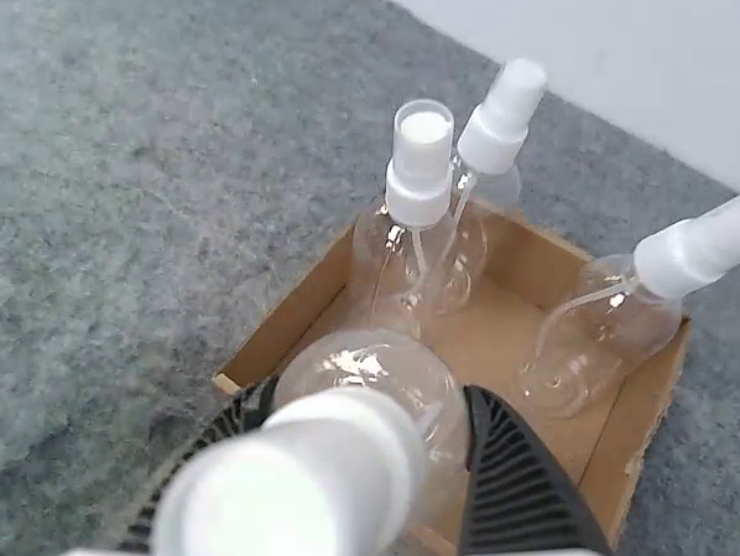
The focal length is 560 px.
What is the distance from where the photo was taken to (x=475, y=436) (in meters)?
0.11

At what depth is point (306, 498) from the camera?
63 millimetres

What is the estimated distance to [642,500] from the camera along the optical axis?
0.853ft

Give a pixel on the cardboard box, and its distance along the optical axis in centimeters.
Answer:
(275, 339), 25.5 centimeters

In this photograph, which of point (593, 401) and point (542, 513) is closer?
point (542, 513)

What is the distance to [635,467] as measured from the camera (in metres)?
0.22

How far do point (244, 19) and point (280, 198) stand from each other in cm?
17.8

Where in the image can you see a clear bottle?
(371,378)

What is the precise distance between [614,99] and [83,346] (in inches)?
14.82

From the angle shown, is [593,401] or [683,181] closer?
[593,401]

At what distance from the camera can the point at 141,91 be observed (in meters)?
0.38

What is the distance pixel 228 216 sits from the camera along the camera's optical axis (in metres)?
0.33

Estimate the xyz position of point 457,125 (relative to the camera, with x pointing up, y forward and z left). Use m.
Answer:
(0.106, 0.389, -0.061)

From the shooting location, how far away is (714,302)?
0.33 metres

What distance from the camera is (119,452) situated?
0.25 m

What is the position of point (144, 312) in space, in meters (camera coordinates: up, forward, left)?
(-0.018, 0.289, 0.115)

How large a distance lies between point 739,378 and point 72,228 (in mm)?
374

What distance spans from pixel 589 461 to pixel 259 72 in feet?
1.06
